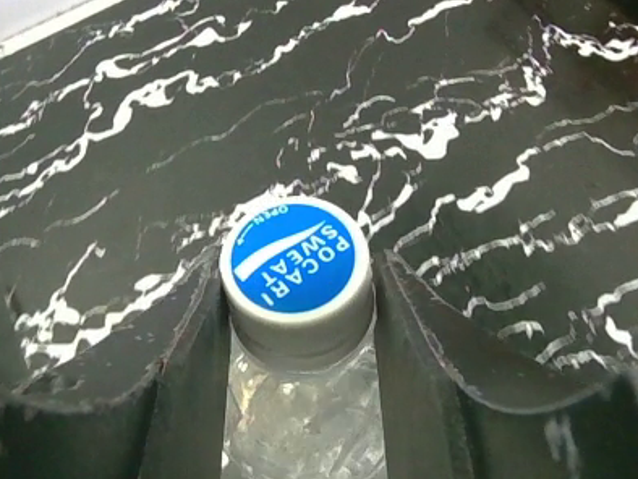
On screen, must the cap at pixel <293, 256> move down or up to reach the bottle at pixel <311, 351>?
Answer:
Down.
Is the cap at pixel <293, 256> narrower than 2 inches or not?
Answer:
Yes.
